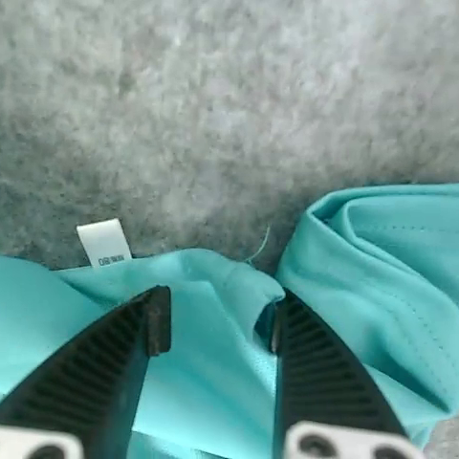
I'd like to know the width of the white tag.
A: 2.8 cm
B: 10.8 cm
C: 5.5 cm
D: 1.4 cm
D
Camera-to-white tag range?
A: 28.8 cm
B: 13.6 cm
B
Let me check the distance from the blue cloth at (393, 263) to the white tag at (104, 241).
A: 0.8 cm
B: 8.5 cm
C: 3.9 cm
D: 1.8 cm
B
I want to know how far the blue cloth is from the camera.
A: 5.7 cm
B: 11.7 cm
B
